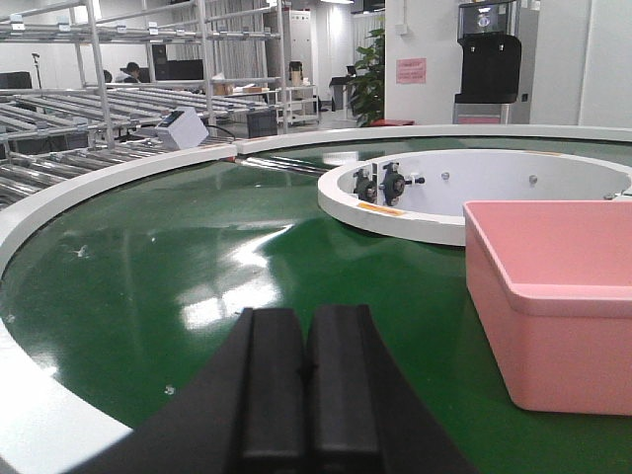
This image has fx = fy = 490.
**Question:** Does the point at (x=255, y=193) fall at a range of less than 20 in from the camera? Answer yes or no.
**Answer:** no

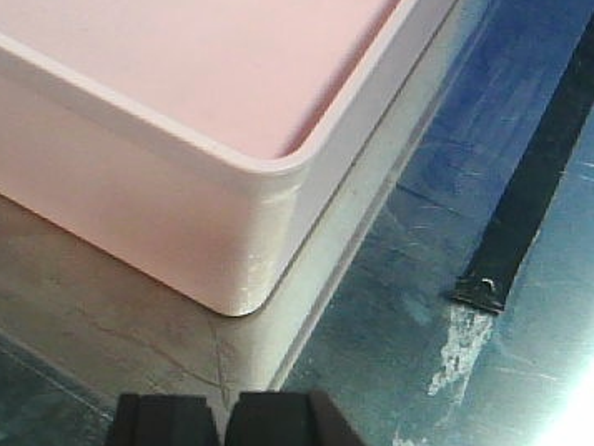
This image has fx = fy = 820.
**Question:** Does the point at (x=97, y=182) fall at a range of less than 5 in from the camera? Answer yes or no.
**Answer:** no

